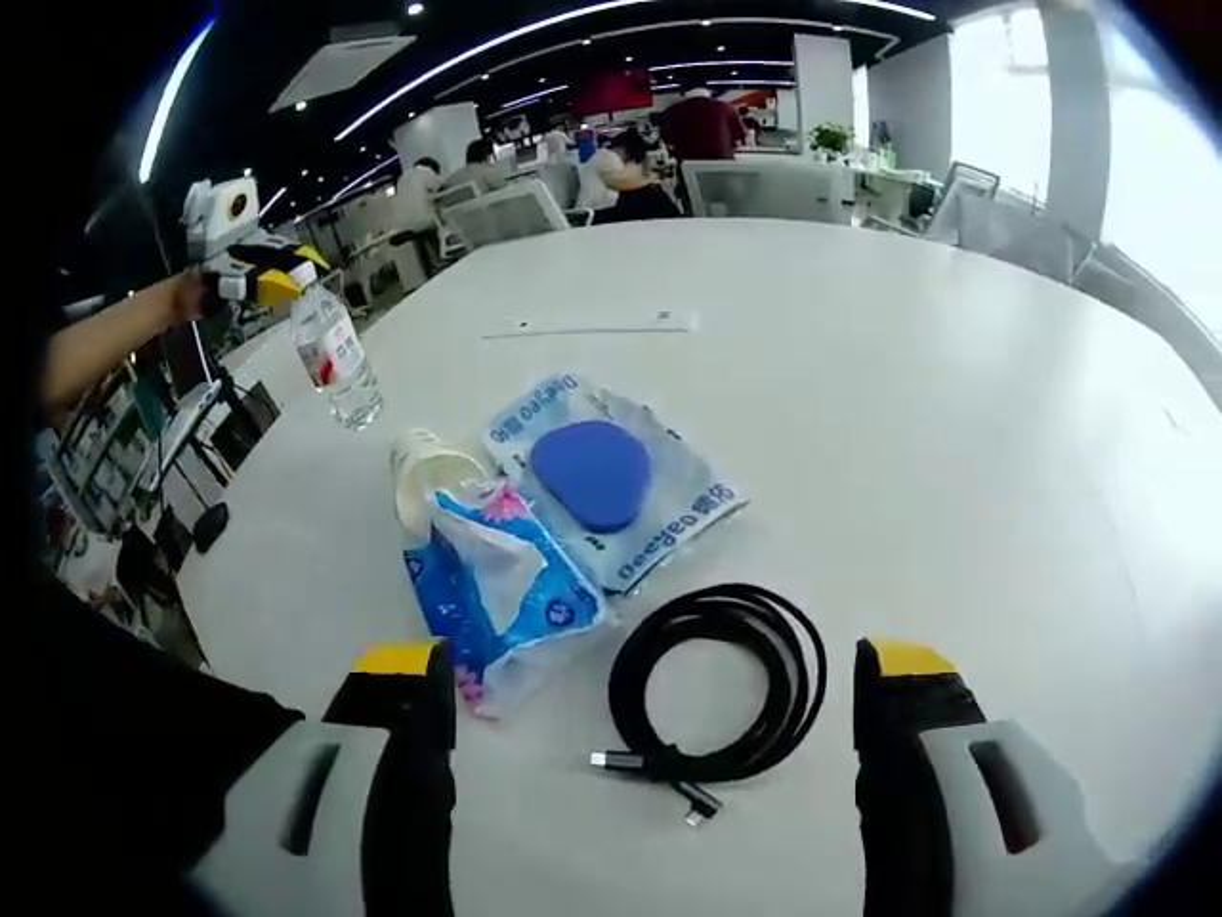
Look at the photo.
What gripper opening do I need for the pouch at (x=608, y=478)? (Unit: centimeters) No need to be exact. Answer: 8 cm
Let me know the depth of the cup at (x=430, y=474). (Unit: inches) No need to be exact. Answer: 10 in
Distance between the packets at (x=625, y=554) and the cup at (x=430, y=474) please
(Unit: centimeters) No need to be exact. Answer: 15 cm
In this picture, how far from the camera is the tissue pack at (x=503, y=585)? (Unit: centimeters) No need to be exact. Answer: 19 cm
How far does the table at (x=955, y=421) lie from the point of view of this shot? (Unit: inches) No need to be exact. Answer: 12 in
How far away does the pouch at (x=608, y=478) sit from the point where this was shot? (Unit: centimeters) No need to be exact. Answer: 29 cm
